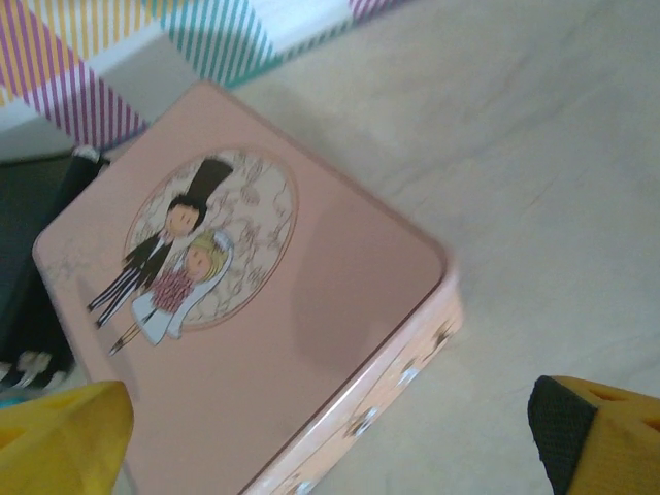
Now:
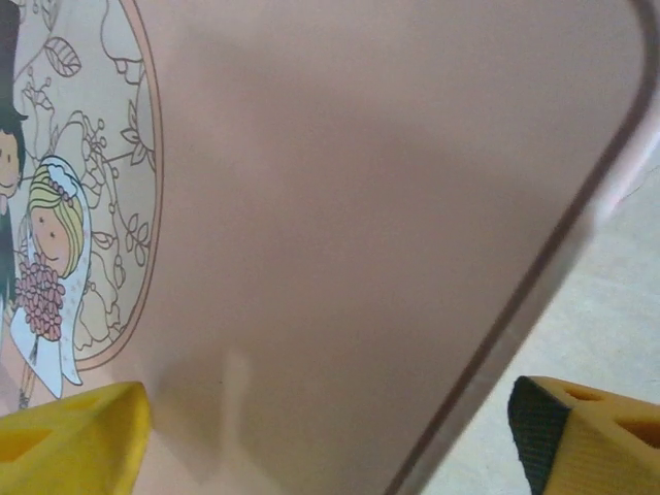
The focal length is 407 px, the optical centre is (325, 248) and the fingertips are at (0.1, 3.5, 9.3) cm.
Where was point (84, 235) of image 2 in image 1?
[222, 268]
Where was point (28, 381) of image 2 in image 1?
[131, 333]
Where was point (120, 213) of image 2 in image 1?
[251, 264]
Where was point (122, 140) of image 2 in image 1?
[266, 237]
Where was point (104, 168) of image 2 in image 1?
[251, 244]
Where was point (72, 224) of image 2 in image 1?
[217, 261]
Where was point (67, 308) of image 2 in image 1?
[190, 298]
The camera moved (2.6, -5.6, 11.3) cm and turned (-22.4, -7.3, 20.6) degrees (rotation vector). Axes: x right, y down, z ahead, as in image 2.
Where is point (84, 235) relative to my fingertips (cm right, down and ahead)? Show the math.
Match in image 1: (222, 268)
Lens distortion: small
Without the rotation = (222, 268) rotated by (22.4, 7.3, -20.6) degrees = (257, 136)
Disparity in x = 257 - 84 = 173 px
Pixels from centre = 257 - 325 = -68 px
Depth = (focal length * move right - pixels from centre * move ahead) / disparity = (407 * 2.6 - (-68) * 11.3) / 173 = (1058.2 - (-768.4)) / 173 = 1826.6 / 173 = 10.6 cm
Right of the camera = (x - centre x) * depth / focal length = (84 - 325) * 10.6 / 407 = -6.3 cm
Down from the camera = (y - centre y) * depth / focal length = (235 - 248) * 10.6 / 407 = -0.3 cm
From the fingertips = (right, down, depth) - fingertips = (-6.3, -0.3, 10.6) - (0.1, 3.5, 9.3) = (-6.4, -3.8, 1.3) cm
Between the fingers? no
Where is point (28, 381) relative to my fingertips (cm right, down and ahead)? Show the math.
Match in image 1: (131, 333)
Lens distortion: small
Without the rotation = (131, 333) rotated by (22.4, 7.3, -20.6) degrees = (207, 224)
Disparity in x = 207 - 28 = 179 px
Pixels from centre = 207 - 325 = -118 px
Depth = (focal length * move right - pixels from centre * move ahead) / disparity = (407 * 2.6 - (-118) * 11.3) / 179 = (1058.2 - (-1333.4)) / 179 = 2391.6 / 179 = 13.4 cm
Right of the camera = (x - centre x) * depth / focal length = (28 - 325) * 13.4 / 407 = -9.8 cm
Down from the camera = (y - centre y) * depth / focal length = (381 - 248) * 13.4 / 407 = 4.4 cm
From the fingertips = (right, down, depth) - fingertips = (-9.8, 4.4, 13.4) - (0.1, 3.5, 9.3) = (-9.9, 0.9, 4.1) cm
Between the fingers? no
